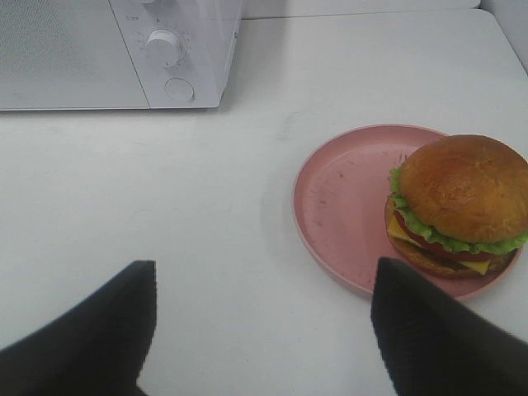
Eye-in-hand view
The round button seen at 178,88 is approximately 3.4 cm in width.
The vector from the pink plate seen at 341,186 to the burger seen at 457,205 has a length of 14.1 cm.
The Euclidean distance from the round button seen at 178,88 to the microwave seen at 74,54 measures 12.0 cm.
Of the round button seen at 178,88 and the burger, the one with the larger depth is the round button.
